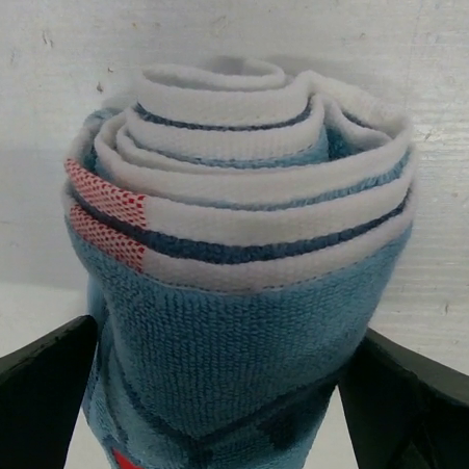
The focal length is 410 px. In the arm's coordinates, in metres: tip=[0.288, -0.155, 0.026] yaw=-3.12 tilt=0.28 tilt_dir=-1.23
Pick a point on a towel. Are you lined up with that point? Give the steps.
Towel: at (239, 203)
Going straight down, the gripper lands at: (213, 319)
Offset right in the picture ≈ 0.011 m
Offset up in the picture ≈ 0.065 m
Picture right, in the arm's axes = (cos(yaw), sin(yaw)) = (cos(-3.12), sin(-3.12)) = (-1.000, -0.022)
Picture up, in the arm's axes = (-sin(yaw), cos(yaw)) = (0.022, -1.000)
Move = offset right × picture right + offset up × picture up = 0.011 × (-1.000, -0.022) + 0.065 × (0.022, -1.000) = (-0.010, -0.065) m
New position = tip + move = (0.288, -0.155) + (-0.010, -0.065) = (0.278, -0.220) m
Length of the move = √((-0.010)² + (-0.065)²) = 0.066 m
Lined up (within 0.02 m)? 0.066 ≥ 0.02, so no
